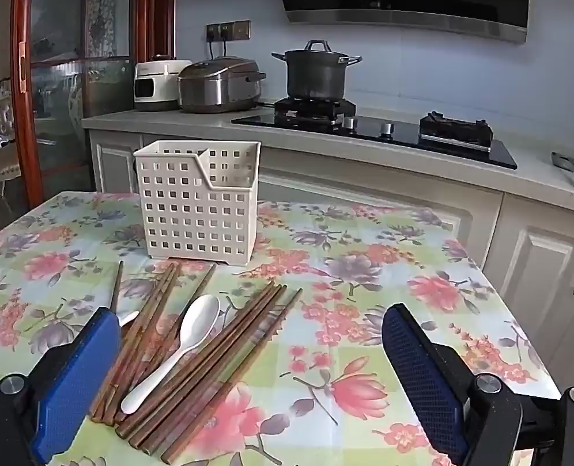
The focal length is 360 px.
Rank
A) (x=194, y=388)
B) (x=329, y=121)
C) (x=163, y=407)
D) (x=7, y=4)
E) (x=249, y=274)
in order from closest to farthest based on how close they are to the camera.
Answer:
1. (x=163, y=407)
2. (x=194, y=388)
3. (x=249, y=274)
4. (x=329, y=121)
5. (x=7, y=4)

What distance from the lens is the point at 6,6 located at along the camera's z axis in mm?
2841

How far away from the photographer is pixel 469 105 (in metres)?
1.111

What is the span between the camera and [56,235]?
500 mm

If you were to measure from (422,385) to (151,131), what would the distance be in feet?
3.878

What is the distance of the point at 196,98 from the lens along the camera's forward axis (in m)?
1.219

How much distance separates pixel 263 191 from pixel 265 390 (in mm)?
745

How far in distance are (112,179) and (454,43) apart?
143.4 centimetres

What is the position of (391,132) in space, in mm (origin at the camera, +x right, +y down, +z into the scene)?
(266, -250, 844)

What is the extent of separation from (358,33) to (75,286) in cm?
129.2

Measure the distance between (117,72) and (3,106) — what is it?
208.9 cm

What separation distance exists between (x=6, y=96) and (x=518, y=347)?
12.936 ft

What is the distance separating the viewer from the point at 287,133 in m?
0.870

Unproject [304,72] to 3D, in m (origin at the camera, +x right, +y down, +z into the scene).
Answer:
(0.059, -0.486, 1.007)

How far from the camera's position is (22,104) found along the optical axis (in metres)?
1.088

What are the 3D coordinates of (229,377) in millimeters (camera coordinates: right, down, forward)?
(-48, 126, 289)

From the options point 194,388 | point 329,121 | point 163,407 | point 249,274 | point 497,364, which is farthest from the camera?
point 329,121

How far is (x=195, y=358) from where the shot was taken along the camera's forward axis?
0.300 m

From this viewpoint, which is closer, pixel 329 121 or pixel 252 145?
pixel 252 145

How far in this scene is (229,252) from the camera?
0.451 metres

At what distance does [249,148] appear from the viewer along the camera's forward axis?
1.532 ft

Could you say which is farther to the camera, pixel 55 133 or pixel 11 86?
pixel 55 133
